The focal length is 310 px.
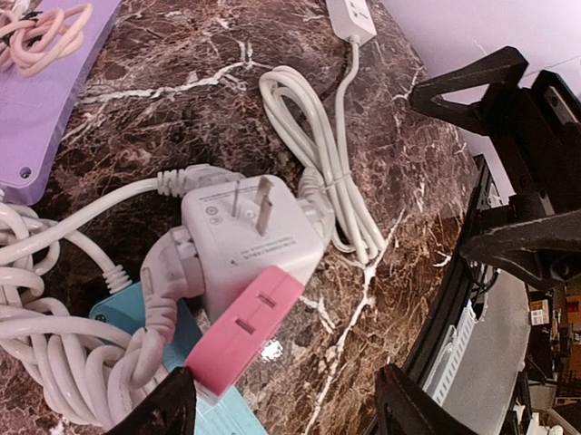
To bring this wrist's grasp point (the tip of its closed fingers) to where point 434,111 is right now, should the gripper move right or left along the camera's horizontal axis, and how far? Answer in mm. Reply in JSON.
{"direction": "right", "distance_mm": 87}

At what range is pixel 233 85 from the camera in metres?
0.232

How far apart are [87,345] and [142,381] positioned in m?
0.031

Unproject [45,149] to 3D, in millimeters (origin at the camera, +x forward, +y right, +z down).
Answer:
(113, -109, -32)

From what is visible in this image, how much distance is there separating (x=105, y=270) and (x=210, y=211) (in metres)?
0.070

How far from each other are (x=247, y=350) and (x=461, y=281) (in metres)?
0.408

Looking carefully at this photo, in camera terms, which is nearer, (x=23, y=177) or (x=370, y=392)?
(x=23, y=177)

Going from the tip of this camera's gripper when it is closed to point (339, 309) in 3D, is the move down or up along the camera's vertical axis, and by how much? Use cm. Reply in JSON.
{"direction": "down", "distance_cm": 2.2}

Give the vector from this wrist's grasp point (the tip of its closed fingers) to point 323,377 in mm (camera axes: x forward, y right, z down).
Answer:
(136, 31, 74)

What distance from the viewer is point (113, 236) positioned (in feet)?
0.534

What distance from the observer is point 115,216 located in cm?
16.5

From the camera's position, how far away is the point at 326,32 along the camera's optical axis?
0.322 metres

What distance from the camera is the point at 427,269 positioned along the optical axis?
34.3 centimetres

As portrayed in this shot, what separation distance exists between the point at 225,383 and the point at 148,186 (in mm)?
121

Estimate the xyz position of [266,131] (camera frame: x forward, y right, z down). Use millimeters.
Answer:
(242, -13, -69)

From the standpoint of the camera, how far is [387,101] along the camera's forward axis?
0.365 metres

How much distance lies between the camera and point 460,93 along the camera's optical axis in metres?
0.527

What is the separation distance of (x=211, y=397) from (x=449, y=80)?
18.6cm

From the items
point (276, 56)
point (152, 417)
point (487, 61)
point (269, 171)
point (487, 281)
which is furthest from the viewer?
point (487, 281)

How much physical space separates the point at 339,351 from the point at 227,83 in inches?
9.30

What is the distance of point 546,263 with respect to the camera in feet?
0.399

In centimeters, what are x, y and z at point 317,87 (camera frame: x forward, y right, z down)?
(28.9, 3.4, -13.0)

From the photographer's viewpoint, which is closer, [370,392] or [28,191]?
[28,191]

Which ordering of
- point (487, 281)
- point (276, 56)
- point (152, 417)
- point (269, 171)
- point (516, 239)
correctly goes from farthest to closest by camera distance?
point (487, 281) > point (276, 56) > point (269, 171) > point (516, 239) > point (152, 417)

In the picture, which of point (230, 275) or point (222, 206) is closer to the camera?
point (230, 275)

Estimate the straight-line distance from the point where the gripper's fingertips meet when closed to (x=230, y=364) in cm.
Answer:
2.1

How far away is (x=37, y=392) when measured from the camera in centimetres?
11.6
